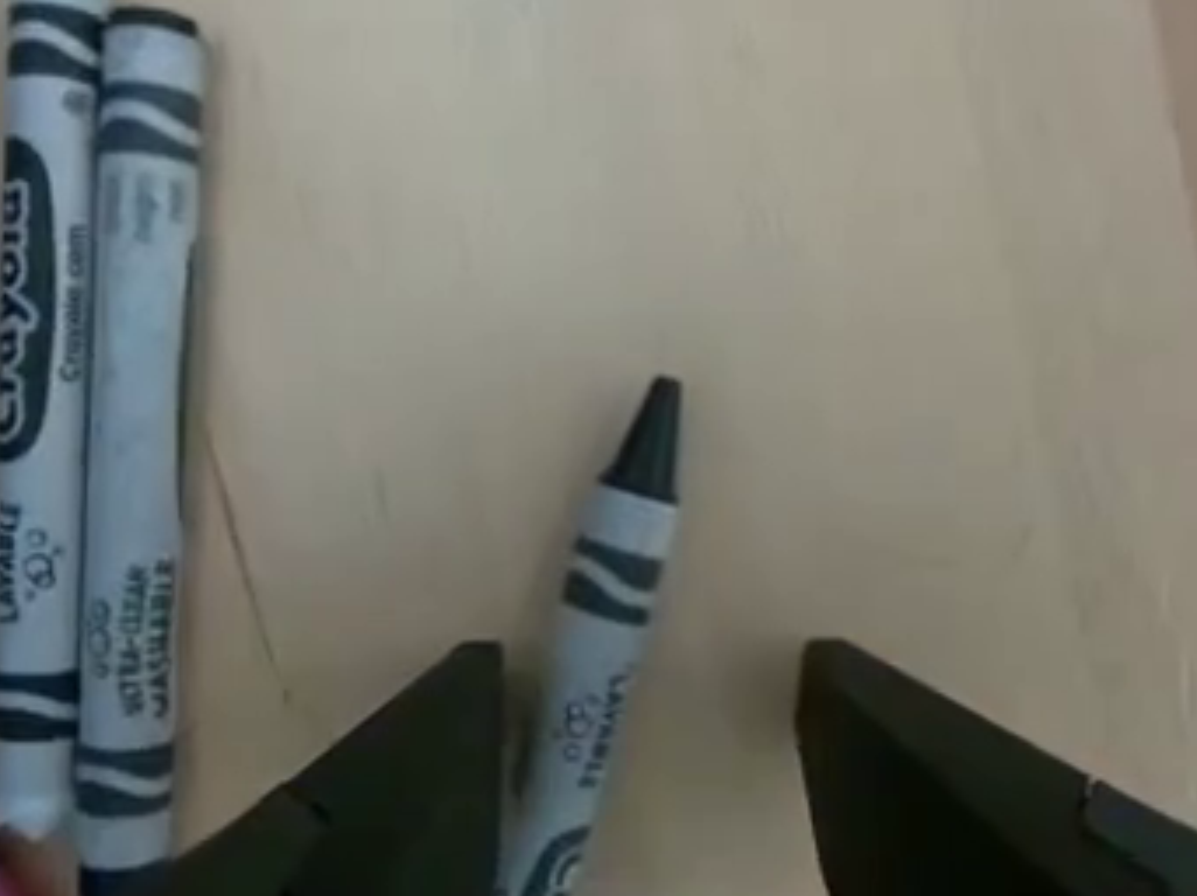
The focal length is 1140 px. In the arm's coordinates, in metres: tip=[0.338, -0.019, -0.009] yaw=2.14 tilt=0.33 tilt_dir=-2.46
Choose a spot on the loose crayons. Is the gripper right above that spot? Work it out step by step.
Loose crayons: at (110, 411)
Spot straight below the gripper: (661, 681)
Error right in the image ~ -0.051 m
Error up in the image ~ 0.027 m
Image right, in the arm's axes = (cos(yaw), sin(yaw)) = (cos(2.14), sin(2.14)) = (-0.539, 0.842)
Image up, in the arm's axes = (-sin(yaw), cos(yaw)) = (-0.842, -0.539)
Move = error right * image right + error up * image up = -0.051 * (-0.539, 0.842) + 0.027 * (-0.842, -0.539) = (0.005, -0.057) m
New position = tip + move = (0.338, -0.019) + (0.005, -0.057) = (0.343, -0.076) m
Distance to move = sqrt(0.005**2 + (-0.057)**2) = 0.057 m
Lined up (within 0.02 m)? 0.057 >= 0.02, so no
